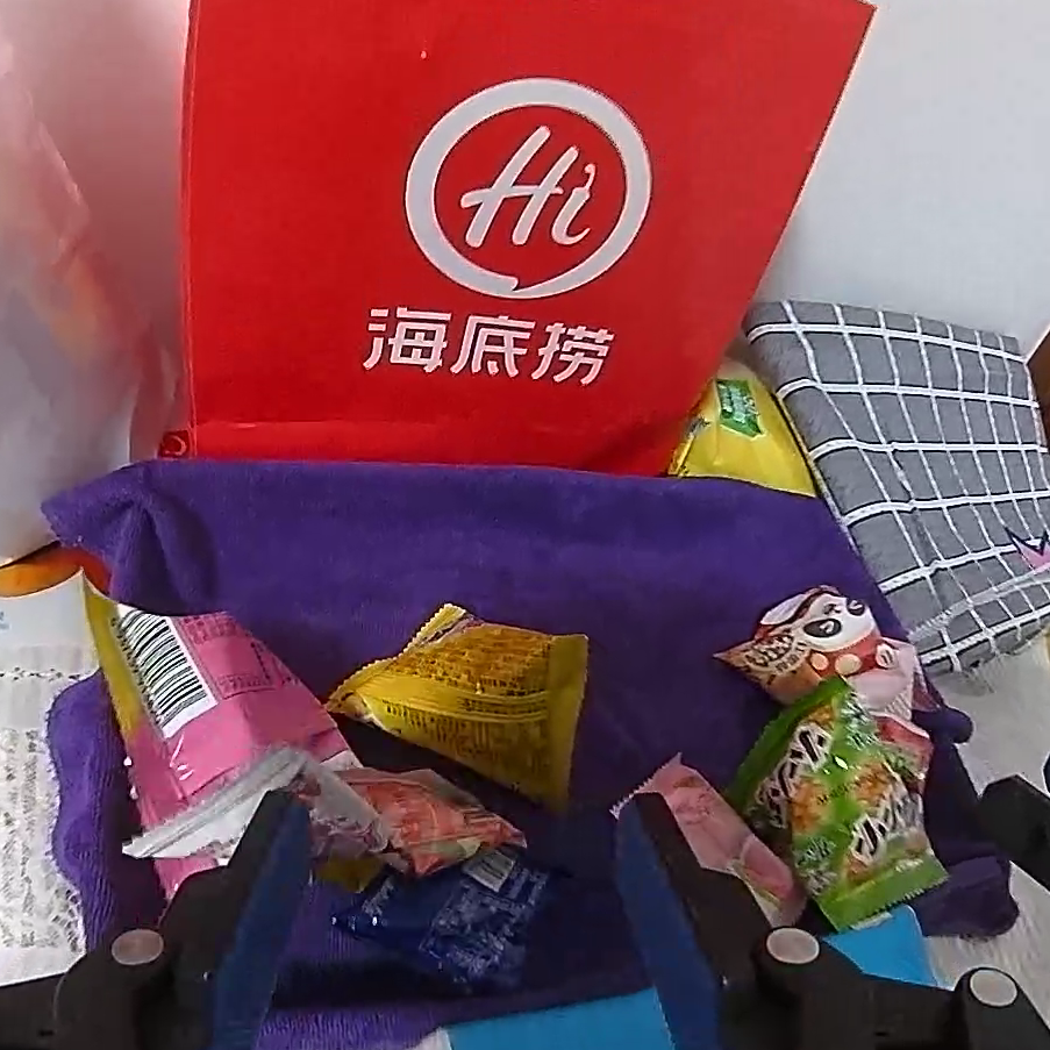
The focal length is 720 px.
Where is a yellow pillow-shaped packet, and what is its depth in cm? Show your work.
Position in the image: (478, 692)
Opposite edges: (444, 756), (502, 624)
Size in the image = sqrt((502 - 444)**2 + (756 - 624)**2) = 144 px
Physical size ~ 4.6 cm
Distance = focal length * physical size / size in the image = 720 * 4.6 / 144 = 23.0 cm
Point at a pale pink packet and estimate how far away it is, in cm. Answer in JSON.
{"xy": [723, 844], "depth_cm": 21.3}
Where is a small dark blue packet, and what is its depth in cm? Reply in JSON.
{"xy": [459, 923], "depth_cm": 18.3}
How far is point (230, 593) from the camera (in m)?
0.266
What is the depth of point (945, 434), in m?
0.395
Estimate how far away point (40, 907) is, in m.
0.182
